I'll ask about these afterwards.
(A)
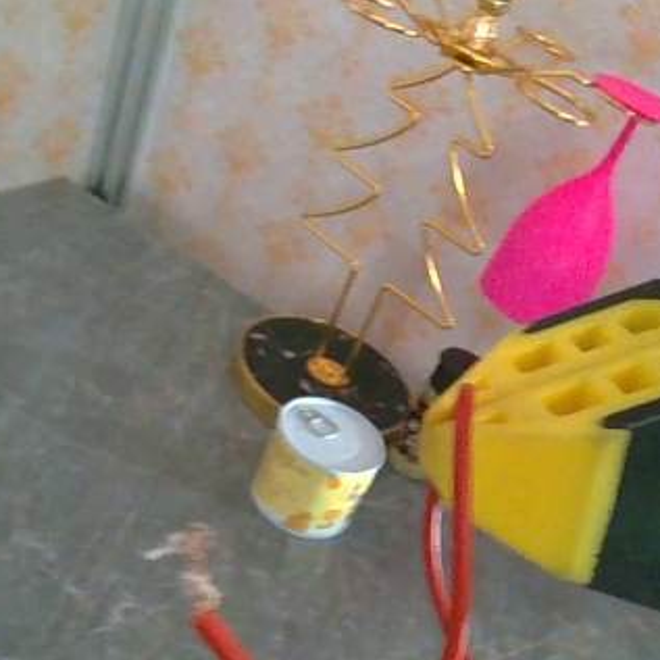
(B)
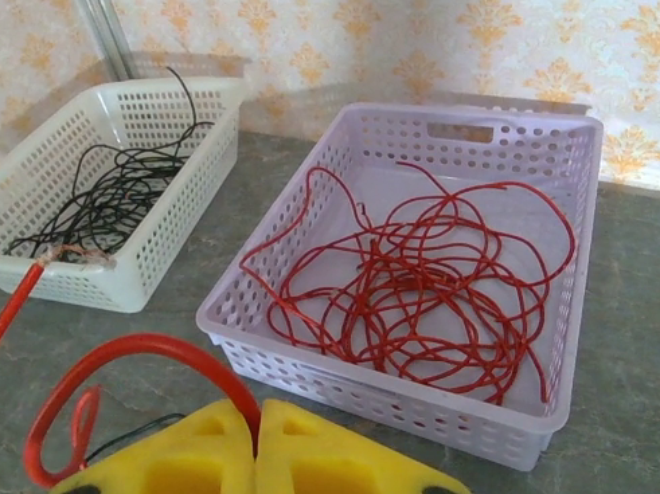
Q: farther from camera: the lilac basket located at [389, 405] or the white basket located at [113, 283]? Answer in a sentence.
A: Between the lilac basket located at [389, 405] and the white basket located at [113, 283], the one lying at greater depth is the white basket.
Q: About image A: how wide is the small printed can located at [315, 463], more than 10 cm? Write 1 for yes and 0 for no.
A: 0
